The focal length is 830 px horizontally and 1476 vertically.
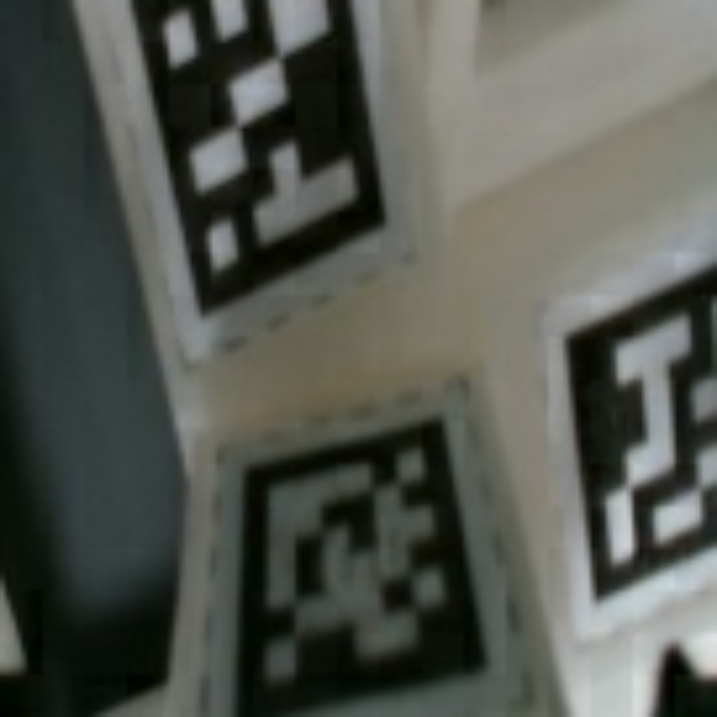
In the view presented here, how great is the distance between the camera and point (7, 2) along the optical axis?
17.1 cm

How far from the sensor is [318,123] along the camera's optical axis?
7.9 centimetres

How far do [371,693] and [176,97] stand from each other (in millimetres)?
36

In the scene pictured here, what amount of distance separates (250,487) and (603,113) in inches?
1.71

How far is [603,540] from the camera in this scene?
0.10m

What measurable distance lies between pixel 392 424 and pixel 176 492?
0.434 ft

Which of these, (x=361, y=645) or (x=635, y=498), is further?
(x=635, y=498)

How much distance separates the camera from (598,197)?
0.09 metres

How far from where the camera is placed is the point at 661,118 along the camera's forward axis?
9.0cm

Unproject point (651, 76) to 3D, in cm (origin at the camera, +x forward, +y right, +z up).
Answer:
(8.9, 3.1, 1.7)

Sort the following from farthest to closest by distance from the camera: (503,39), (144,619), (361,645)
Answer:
(144,619), (503,39), (361,645)

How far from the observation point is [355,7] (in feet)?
0.25

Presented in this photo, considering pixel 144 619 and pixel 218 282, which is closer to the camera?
pixel 218 282

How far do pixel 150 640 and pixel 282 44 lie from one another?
159 millimetres

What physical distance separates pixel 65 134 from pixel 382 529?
12.9 cm

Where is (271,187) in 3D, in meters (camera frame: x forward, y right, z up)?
(0.081, -0.009, 0.009)

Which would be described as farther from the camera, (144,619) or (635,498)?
(144,619)

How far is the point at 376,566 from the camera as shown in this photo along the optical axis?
2.88 inches

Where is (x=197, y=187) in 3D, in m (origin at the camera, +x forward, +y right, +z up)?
(0.080, -0.016, 0.009)

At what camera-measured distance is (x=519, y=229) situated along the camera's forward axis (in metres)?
0.09

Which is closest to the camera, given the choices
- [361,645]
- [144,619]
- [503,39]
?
[361,645]

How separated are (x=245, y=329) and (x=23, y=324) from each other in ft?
0.41

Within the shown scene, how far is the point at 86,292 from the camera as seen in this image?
7.49 inches
